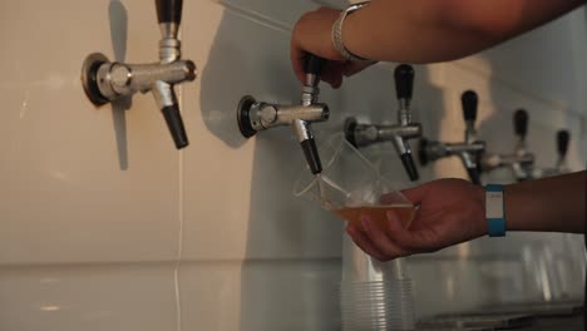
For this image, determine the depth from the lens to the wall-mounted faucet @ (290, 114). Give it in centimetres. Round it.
The wall-mounted faucet @ (290, 114) lies at roughly 117 cm from the camera.
